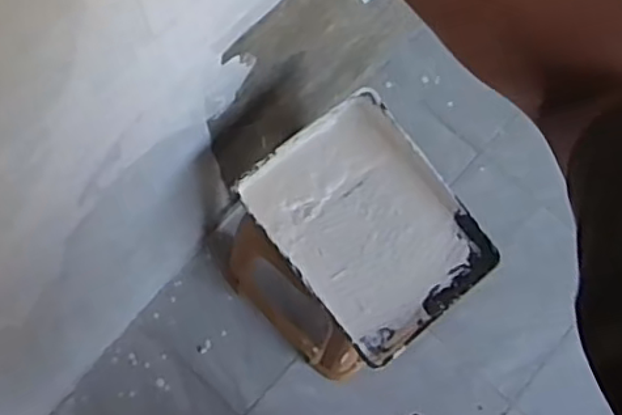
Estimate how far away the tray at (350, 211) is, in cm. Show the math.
Endpoints: (297, 132), (440, 315)
Real span ≈ 36.5 cm
Span in the image = sqrt((440 - 297)^2 + (315 - 132)^2) = 232 px
Focal length ≈ 730 px
Depth = focal length * real span / span in the image = 730 * 36.5 / 232 = 114.8 cm
